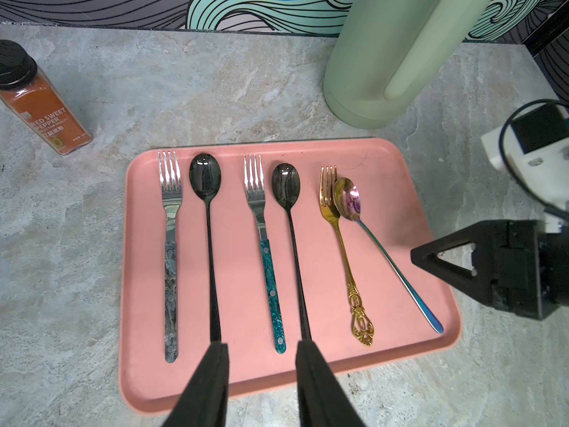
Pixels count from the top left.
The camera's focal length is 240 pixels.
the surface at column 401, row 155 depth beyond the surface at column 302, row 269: 8.3 cm
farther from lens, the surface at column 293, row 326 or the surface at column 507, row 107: the surface at column 507, row 107
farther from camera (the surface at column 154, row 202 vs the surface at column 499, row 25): the surface at column 499, row 25
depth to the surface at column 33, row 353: 20.7 cm
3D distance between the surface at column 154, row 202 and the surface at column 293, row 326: 21.3 cm
